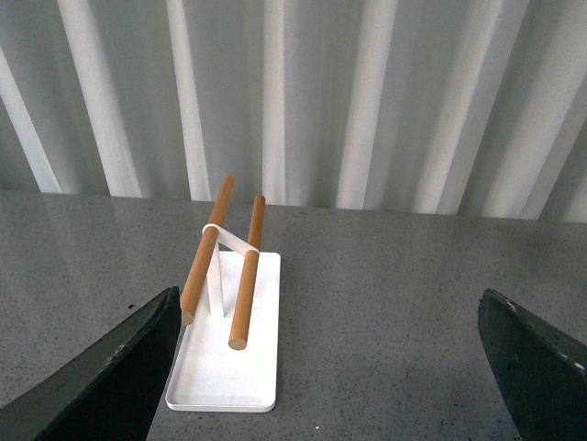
Which way and how far, horizontally and vertically, to line the fingers up with the white rack at (225, 368)?
a. 0.082 meters right, then 0.258 meters up
b. 0.082 meters right, then 0.258 meters down
c. 0.082 meters left, then 0.258 meters down
d. 0.082 meters left, then 0.258 meters up
c. 0.082 meters left, then 0.258 meters down
Compute the distance along the gripper's forward axis from the finger tips to the white rack at (225, 368).
a. 0.284 meters
b. 0.435 meters
c. 0.185 meters
d. 0.667 meters
c. 0.185 meters
